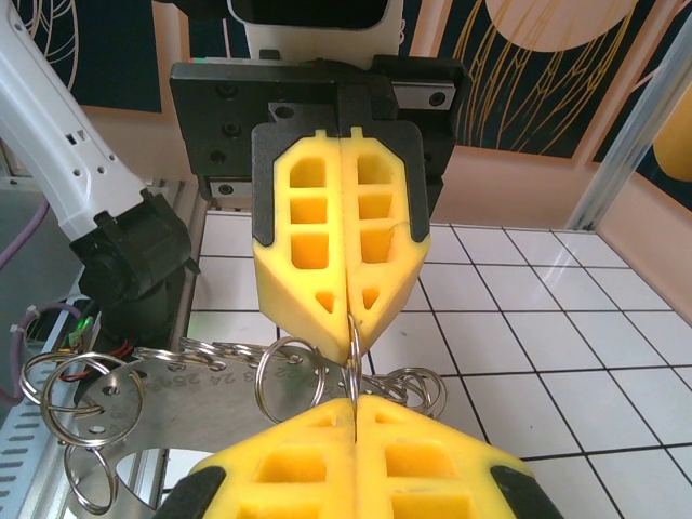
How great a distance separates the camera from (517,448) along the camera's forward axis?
0.421 meters

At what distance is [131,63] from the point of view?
578 mm

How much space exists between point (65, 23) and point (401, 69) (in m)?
0.591

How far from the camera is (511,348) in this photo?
52.7cm

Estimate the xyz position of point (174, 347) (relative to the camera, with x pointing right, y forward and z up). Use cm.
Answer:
(-17.9, 44.6, -8.8)

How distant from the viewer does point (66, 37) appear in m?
0.550

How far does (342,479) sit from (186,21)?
63.9cm

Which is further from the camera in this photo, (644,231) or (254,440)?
(644,231)

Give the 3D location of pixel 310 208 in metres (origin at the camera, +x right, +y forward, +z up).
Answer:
(-0.010, 0.125, 0.016)

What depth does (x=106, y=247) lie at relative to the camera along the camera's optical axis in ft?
1.138

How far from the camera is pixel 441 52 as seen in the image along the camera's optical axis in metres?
0.629

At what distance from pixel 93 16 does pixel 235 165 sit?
546 millimetres

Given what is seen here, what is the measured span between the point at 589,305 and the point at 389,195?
0.611 meters

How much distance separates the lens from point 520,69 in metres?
0.662

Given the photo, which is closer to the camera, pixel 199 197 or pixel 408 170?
pixel 408 170

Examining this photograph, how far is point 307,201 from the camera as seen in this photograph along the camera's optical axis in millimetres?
123

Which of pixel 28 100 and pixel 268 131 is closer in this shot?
pixel 268 131
